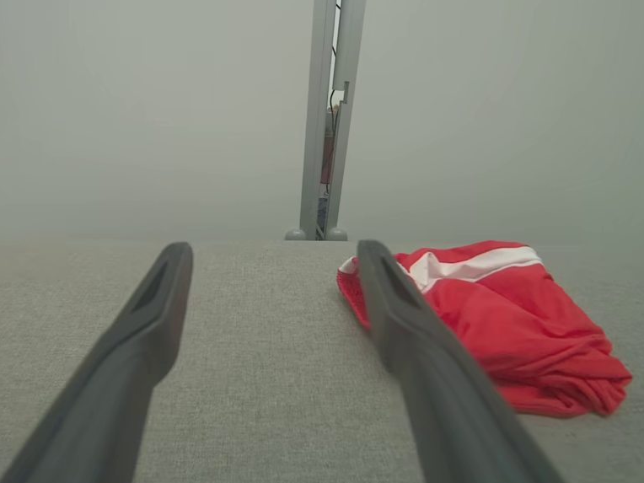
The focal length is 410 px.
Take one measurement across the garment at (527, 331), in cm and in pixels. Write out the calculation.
Real size ≈ 14.3 cm
Edges: (459, 247), (590, 410)
Size in pixels = sqrt((590 - 459)^2 + (410 - 247)^2) = 209 px
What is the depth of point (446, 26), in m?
0.616
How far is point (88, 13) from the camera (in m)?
0.589
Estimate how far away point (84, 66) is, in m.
0.622
